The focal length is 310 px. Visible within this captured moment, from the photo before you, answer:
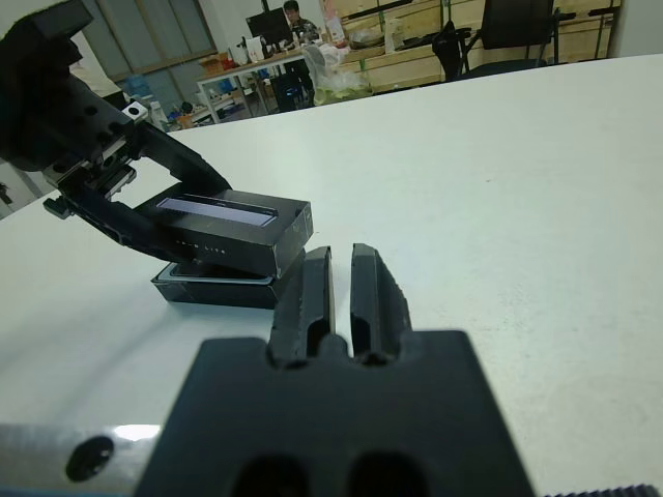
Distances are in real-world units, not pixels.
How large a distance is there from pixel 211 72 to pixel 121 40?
1203mm

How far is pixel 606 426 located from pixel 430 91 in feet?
1.886

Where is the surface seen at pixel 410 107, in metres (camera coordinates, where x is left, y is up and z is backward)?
(-0.112, 0.260, -0.503)

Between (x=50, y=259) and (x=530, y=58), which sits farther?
(x=530, y=58)

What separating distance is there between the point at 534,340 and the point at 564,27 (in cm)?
262.5

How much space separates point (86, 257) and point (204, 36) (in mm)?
5084

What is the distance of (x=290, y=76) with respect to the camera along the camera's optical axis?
333.6 centimetres

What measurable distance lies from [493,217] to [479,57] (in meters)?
2.367

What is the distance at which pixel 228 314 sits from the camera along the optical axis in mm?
208

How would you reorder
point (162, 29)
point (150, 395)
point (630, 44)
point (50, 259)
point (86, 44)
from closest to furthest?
point (150, 395) < point (50, 259) < point (630, 44) < point (86, 44) < point (162, 29)

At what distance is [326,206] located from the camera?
299 millimetres

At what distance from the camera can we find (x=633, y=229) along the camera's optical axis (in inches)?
7.24

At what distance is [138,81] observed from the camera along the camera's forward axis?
3.442 m

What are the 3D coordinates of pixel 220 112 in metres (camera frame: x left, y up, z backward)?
(1.522, 1.913, -3.825)

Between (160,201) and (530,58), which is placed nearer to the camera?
(160,201)

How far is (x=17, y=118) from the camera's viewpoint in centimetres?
17.0

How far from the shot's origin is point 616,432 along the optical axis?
108 millimetres

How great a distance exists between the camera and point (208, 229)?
0.191 metres

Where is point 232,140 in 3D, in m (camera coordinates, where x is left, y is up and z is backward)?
(0.215, 0.246, -0.602)

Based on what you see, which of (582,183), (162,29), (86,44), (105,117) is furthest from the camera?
(162,29)

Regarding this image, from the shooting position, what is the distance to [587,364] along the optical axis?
129mm

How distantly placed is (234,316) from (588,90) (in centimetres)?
49.3
